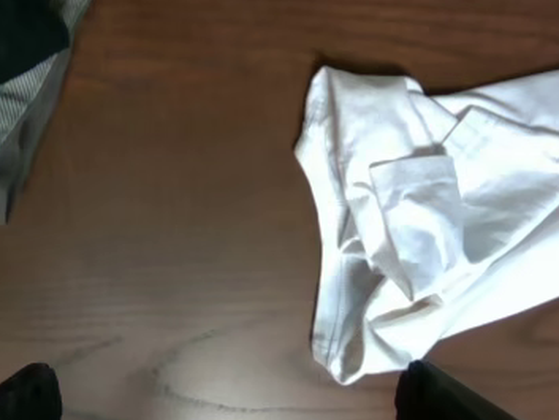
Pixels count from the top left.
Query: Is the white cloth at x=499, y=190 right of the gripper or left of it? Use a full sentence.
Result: The white cloth is positioned to the gripper's right.
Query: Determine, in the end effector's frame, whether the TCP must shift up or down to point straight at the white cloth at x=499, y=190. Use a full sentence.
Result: For pointing at the white cloth at x=499, y=190, the required vertical shift in gripper coordinates is down.
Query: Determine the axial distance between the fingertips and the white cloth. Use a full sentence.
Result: The fingertips would come level with the white cloth after a forward move of 282mm.
